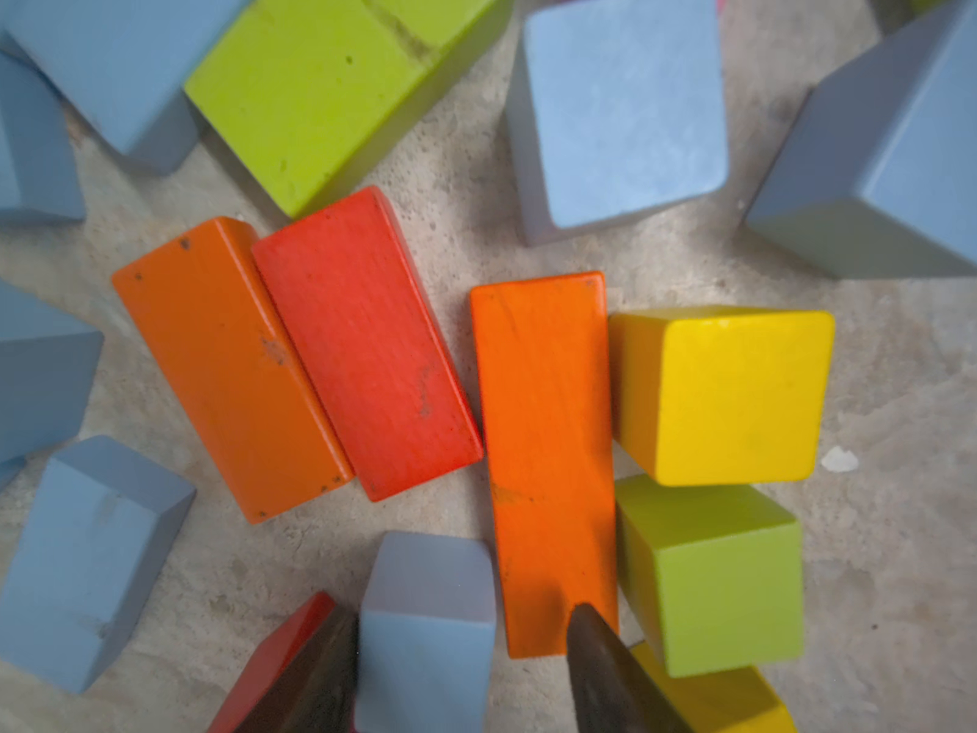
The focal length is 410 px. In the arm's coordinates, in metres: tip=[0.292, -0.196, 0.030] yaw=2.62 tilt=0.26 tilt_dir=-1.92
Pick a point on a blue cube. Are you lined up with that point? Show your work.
Blue cube: at (427, 634)
Spot straight below the gripper: (467, 614)
Error right in the picture ≈ -0.008 m
Error up in the picture ≈ 0.001 m
Picture right, in the arm's axes = (cos(yaw), sin(yaw)) = (cos(2.62), sin(2.62)) = (-0.867, 0.498)
Picture up, in the arm's axes = (-sin(yaw), cos(yaw)) = (-0.498, -0.867)
Move = error right · picture right + error up · picture up = -0.008 · (-0.867, 0.498) + 0.001 · (-0.498, -0.867) = (0.006, -0.005) m
New position = tip + move = (0.292, -0.196) + (0.006, -0.005) = (0.298, -0.201) m
Length of the move = √(0.006² + (-0.005)²) = 0.008 m
Lined up (within 0.02 m)? 0.008 < 0.02, so yes
